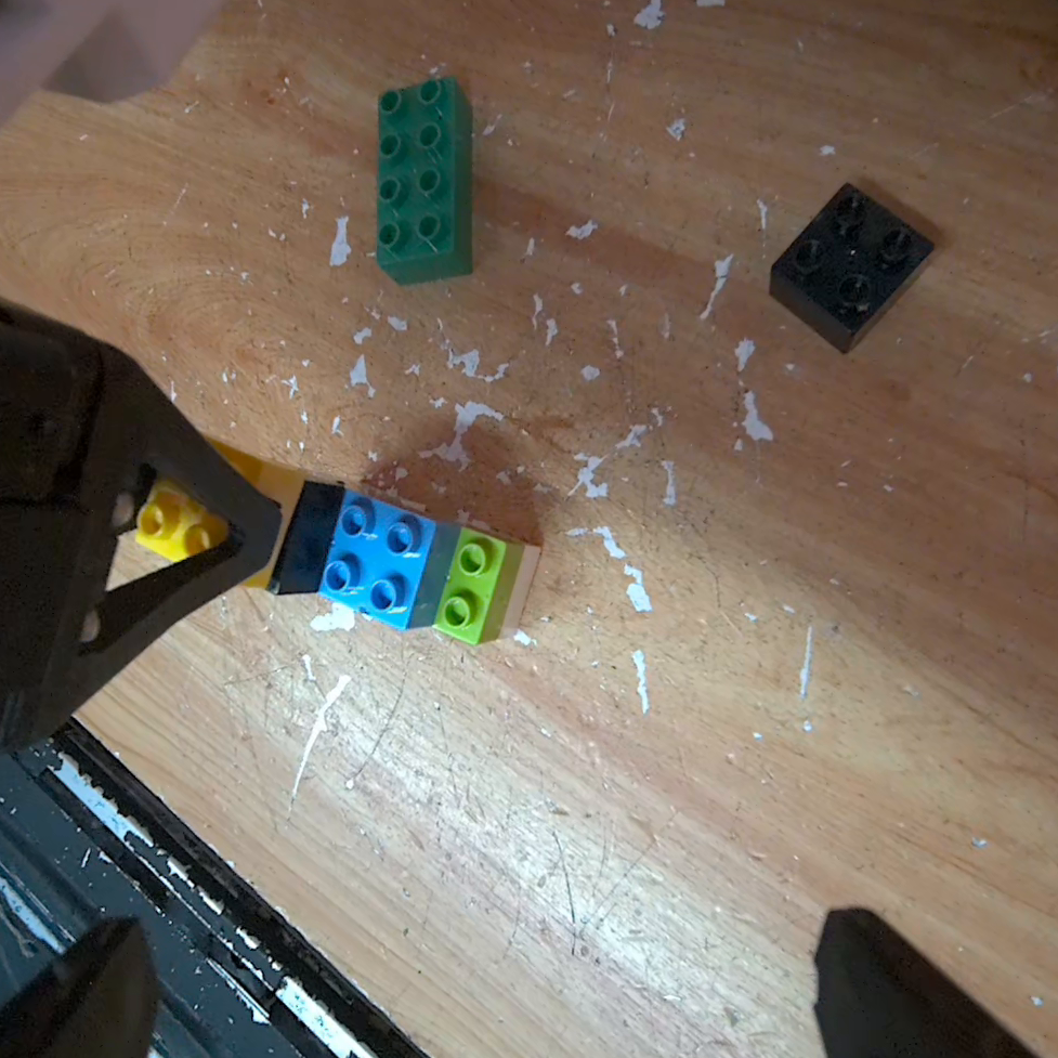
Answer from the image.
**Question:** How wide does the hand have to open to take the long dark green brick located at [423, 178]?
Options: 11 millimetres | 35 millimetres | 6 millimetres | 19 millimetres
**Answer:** 35 millimetres

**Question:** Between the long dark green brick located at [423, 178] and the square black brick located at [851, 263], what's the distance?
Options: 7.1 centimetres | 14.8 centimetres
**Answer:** 14.8 centimetres

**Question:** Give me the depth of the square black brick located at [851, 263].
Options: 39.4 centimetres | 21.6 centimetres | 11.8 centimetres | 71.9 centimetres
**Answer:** 21.6 centimetres

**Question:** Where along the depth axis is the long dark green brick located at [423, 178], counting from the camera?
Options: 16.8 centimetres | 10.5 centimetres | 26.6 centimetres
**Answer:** 26.6 centimetres

